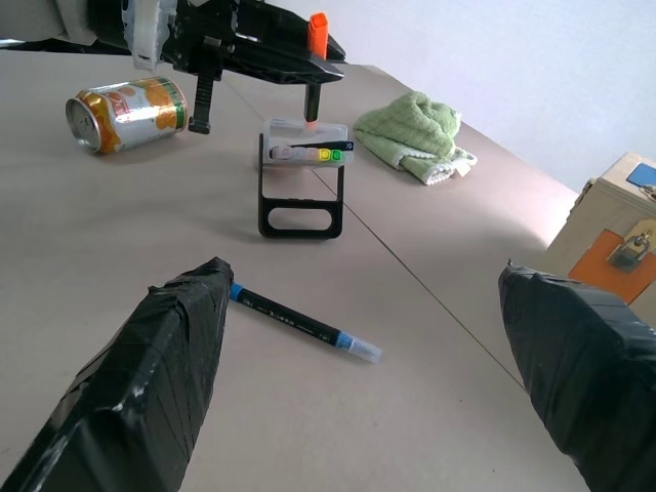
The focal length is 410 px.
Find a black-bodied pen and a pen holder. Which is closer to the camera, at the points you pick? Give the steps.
Black-bodied pen: at (320, 330), depth ~ 27.5 cm
Pen holder: at (288, 146), depth ~ 32.4 cm
Compare the depths: 27.5 < 32.4
Answer: black-bodied pen
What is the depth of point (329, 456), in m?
0.219
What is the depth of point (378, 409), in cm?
24.6
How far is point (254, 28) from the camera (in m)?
0.243
